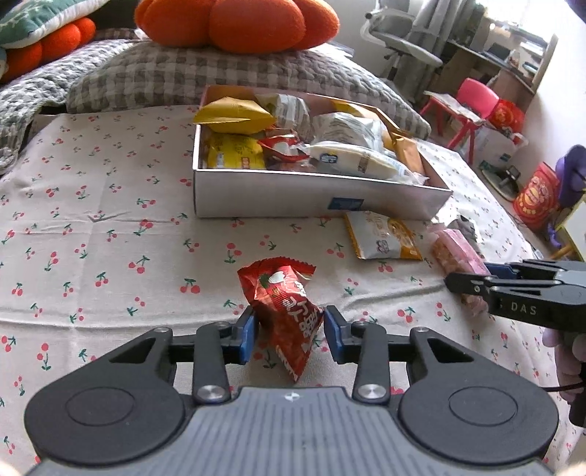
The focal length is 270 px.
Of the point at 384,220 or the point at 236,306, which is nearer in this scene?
the point at 236,306

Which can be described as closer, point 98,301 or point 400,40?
point 98,301

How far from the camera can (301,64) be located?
1.201 feet

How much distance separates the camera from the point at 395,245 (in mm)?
221

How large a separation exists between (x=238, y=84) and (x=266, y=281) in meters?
0.33

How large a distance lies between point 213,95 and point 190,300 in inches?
10.32

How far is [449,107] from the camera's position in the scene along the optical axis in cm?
116.2

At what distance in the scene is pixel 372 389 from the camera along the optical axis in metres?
0.06

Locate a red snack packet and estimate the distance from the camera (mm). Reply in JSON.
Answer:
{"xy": [284, 304], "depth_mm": 131}

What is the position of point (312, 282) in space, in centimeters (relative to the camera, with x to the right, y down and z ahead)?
(1.5, 2.4, 19.5)

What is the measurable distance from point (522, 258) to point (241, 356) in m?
0.42

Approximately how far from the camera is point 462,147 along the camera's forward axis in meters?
1.36

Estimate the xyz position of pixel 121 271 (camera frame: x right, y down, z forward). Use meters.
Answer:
(-0.120, 0.016, 0.166)

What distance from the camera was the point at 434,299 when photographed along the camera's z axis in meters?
0.21

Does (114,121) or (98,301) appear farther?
(114,121)

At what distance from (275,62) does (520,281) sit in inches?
16.66

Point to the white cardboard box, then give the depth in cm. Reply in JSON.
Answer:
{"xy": [278, 198], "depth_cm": 21.0}

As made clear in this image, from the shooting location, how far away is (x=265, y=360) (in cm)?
15.4

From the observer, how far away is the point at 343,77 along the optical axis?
38.4cm
